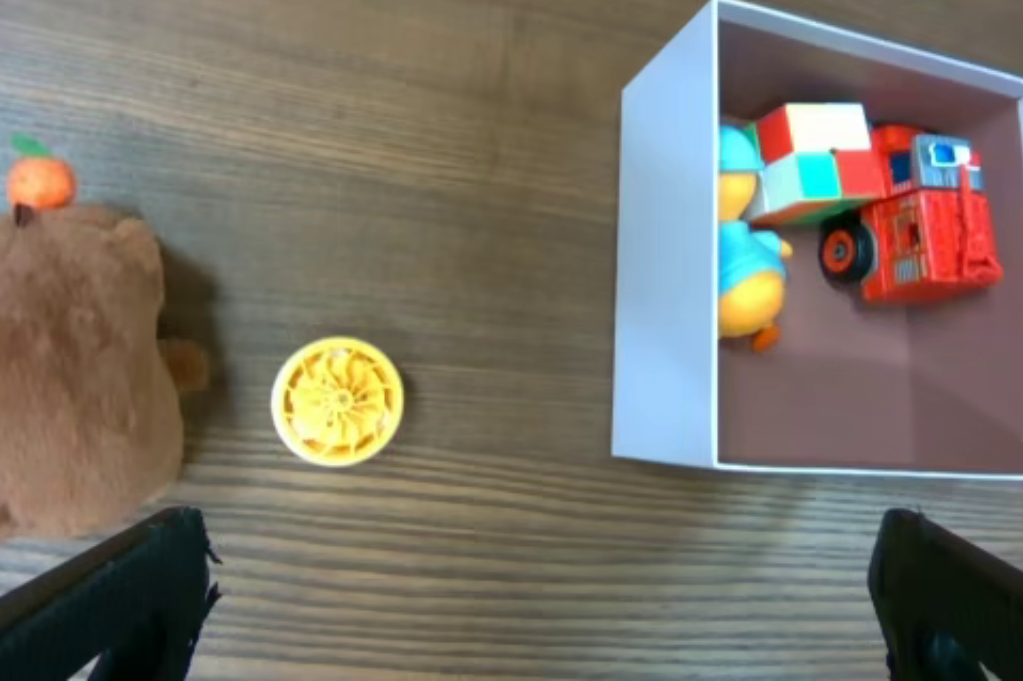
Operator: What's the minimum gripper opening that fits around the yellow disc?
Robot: 5.0 centimeters
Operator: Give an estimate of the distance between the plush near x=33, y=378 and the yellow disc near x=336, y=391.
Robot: 10.1 centimeters
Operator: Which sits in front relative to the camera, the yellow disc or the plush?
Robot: the plush
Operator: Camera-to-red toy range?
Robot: 33.9 centimeters
